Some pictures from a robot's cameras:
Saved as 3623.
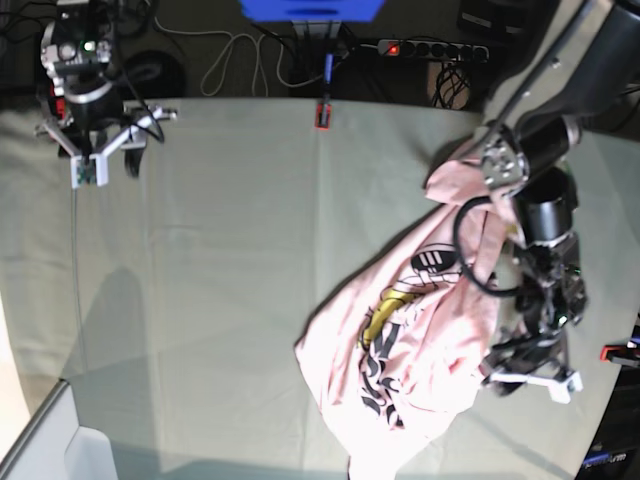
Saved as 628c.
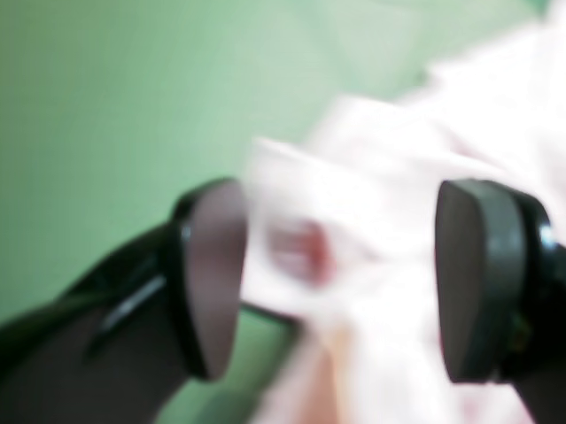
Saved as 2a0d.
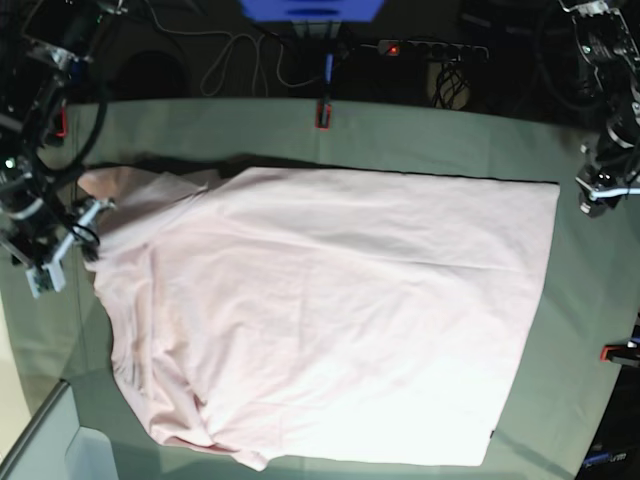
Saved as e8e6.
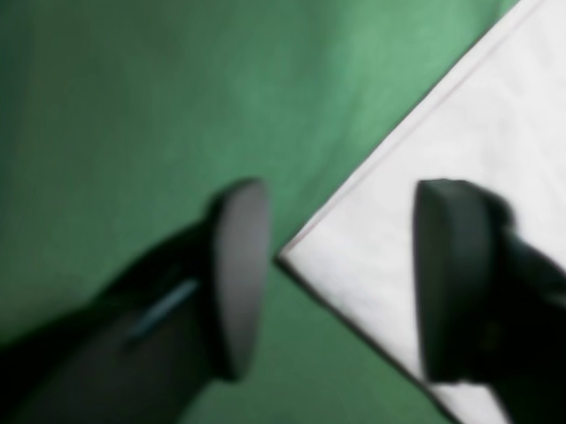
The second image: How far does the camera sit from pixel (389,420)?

19.1 cm.

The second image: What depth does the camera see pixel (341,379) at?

19.2 cm.

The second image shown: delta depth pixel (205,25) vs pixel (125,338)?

15.3 cm.

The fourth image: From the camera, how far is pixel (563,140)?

23.6 cm.

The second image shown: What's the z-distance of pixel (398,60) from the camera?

25.8 cm.

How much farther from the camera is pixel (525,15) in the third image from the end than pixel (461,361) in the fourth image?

21.5 cm.

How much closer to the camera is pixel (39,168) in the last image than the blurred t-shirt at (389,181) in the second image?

5.9 cm.

